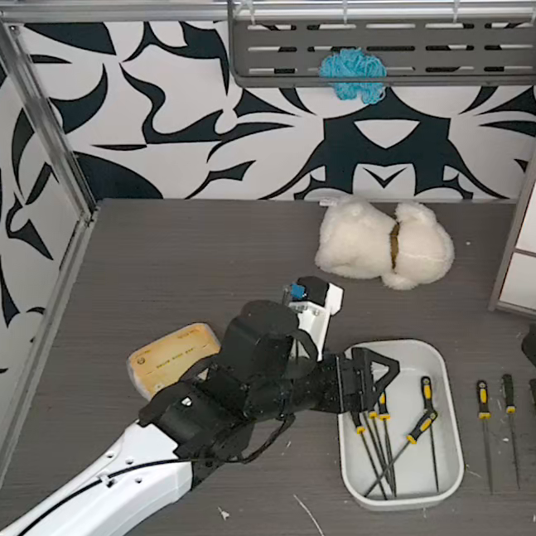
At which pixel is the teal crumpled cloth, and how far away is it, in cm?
(351, 73), 92.5 cm
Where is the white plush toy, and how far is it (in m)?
(408, 248), 1.050 m
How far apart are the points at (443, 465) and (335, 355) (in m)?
0.339
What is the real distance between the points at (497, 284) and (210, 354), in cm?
56.3
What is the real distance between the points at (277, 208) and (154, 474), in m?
0.796
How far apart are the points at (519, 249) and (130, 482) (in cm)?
63.9
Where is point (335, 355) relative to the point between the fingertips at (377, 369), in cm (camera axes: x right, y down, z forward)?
-4.6, -3.0, -9.9
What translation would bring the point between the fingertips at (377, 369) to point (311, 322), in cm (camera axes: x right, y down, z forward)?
-7.4, -6.1, -6.3
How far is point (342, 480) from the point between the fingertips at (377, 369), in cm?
17.6
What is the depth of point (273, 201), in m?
1.243
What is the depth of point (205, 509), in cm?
86.2
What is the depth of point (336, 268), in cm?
107.4
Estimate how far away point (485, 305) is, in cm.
106.0
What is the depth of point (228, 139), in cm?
115.5
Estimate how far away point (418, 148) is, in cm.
117.0
